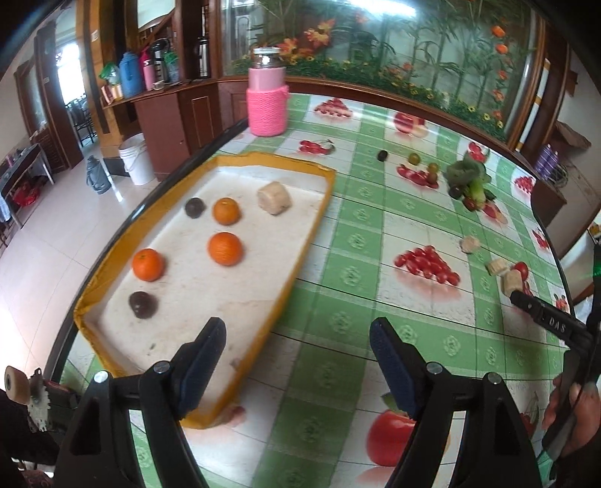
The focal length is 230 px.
the spot at pixel (340,187) depth from viewpoint	31.5 cm
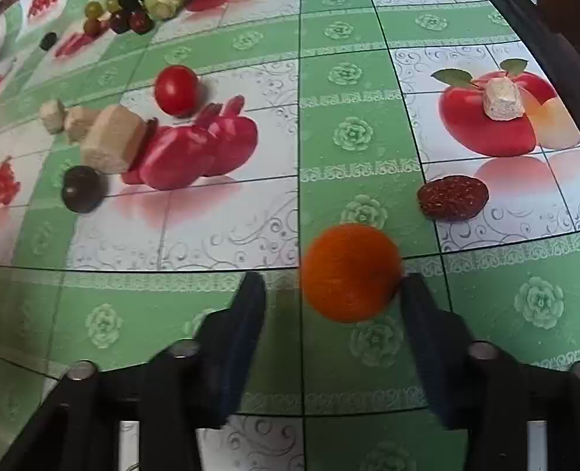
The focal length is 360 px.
the spot at pixel (491,220) depth from viewpoint	13.5 cm
